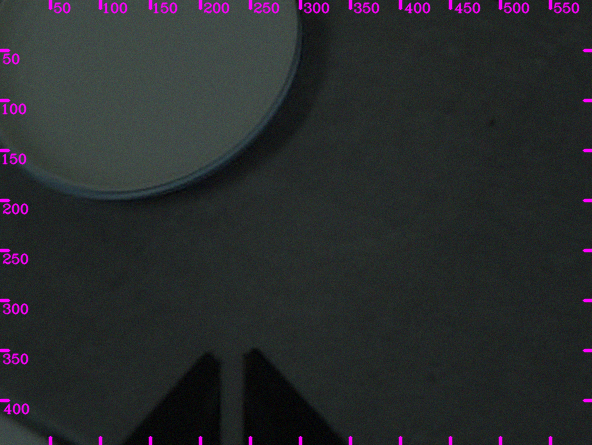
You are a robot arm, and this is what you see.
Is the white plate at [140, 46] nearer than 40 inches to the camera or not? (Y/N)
Y
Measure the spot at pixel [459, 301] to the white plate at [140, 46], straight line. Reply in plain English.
The distance from the spot at pixel [459, 301] to the white plate at [140, 46] is 10.1 inches.
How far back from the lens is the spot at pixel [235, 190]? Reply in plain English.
Seen from the camera, the spot at pixel [235, 190] lies at a depth of 17.7 inches.
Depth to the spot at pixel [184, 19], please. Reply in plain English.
The spot at pixel [184, 19] has a depth from the camera of 19.6 inches.
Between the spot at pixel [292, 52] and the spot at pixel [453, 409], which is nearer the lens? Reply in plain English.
Of the spot at pixel [453, 409] and the spot at pixel [292, 52], the one in front from the camera's view is the spot at pixel [453, 409].
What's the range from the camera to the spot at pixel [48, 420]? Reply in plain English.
The estimated depth of the spot at pixel [48, 420] from the camera is 16.0 inches.
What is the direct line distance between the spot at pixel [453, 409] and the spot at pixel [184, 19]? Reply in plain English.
The Euclidean distance from the spot at pixel [453, 409] to the spot at pixel [184, 19] measures 11.5 inches.
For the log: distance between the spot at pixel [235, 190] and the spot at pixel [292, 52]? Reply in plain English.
The spot at pixel [292, 52] lies at a distance from the spot at pixel [235, 190] of about 3.5 inches.
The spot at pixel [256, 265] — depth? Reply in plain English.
In camera coordinates, the spot at pixel [256, 265] has a depth of 16.8 inches.
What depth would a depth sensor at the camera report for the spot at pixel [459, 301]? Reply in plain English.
The range from the camera to the spot at pixel [459, 301] is 15.9 inches.
